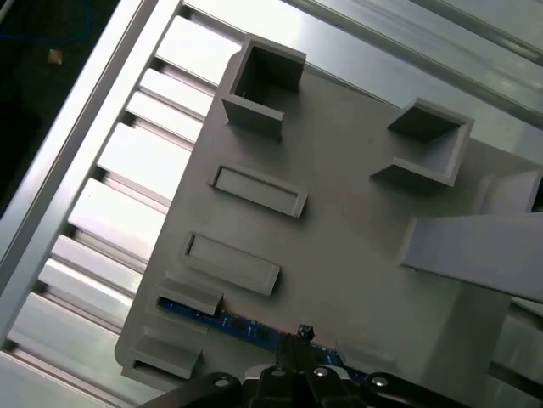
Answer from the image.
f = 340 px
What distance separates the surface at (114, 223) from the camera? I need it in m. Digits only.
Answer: 0.210
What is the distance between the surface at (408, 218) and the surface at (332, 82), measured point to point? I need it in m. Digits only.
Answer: 0.098
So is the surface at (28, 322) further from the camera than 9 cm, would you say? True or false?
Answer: True.
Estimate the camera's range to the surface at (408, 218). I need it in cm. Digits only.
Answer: 20.7
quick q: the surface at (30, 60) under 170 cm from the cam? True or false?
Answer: True.
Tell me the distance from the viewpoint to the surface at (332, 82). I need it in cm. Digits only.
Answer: 21.5
